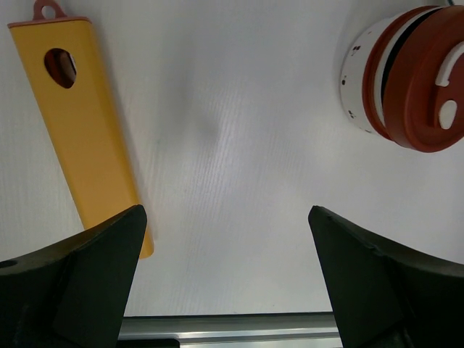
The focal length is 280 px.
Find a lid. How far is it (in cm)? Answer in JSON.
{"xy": [424, 96], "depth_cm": 21.7}
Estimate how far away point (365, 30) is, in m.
0.27
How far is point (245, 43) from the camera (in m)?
0.25
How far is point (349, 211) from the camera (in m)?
0.33
